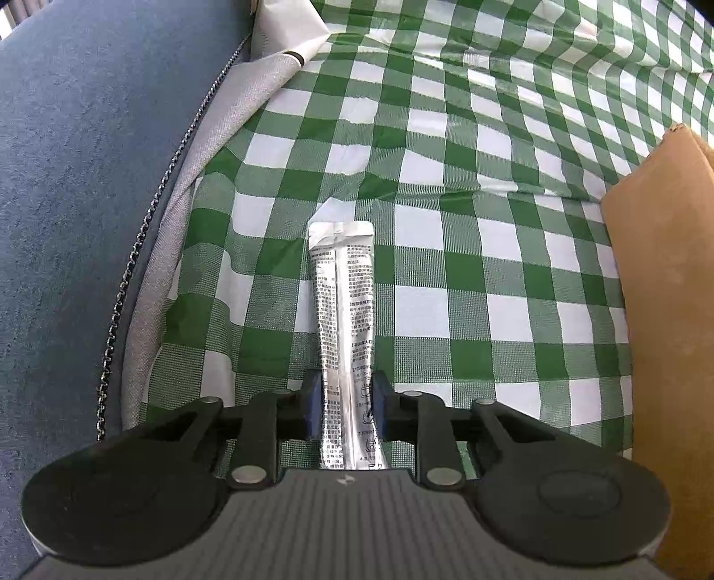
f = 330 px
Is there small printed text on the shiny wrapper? Yes, there is.
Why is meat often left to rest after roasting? Resting helps the meat keep its juices when it is cut.
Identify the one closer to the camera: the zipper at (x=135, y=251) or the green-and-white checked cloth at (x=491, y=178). the zipper
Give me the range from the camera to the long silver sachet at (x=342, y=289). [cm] 16.6 centimetres
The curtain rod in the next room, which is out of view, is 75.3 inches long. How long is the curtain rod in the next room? The curtain rod in the next room is 75.3 inches long.
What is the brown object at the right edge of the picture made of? Cardboard
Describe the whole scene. A black gripper reaches in from the bottom, with its jaws on either side of a slim silver packet with printed text. The packet is on a green and white checked cloth. Blue fabric with a metallic trim runs down the left, and a brown cardboard object stands on the right.
